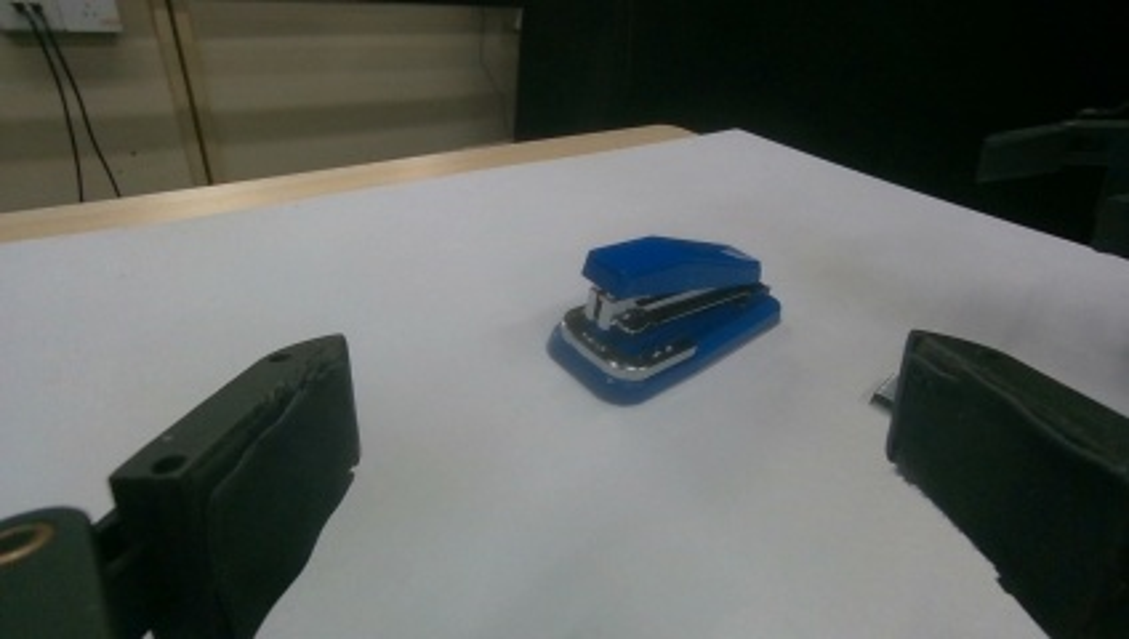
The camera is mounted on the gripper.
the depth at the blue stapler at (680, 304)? 10.9 inches
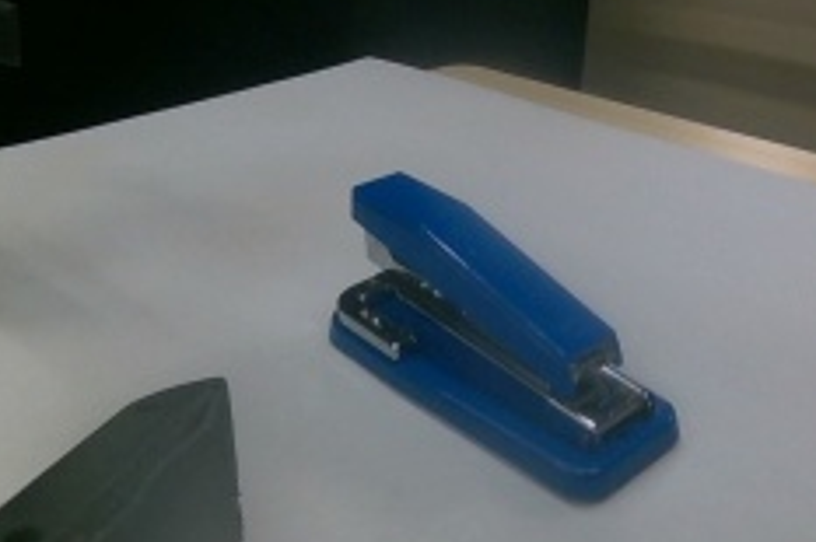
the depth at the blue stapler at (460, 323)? 10.1 inches
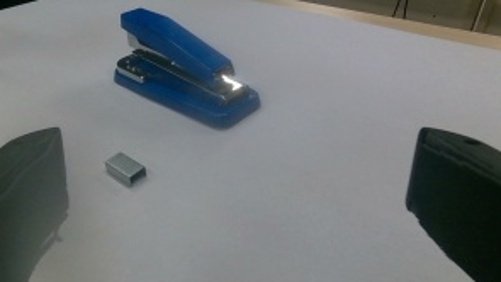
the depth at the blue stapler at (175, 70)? 11.5 inches
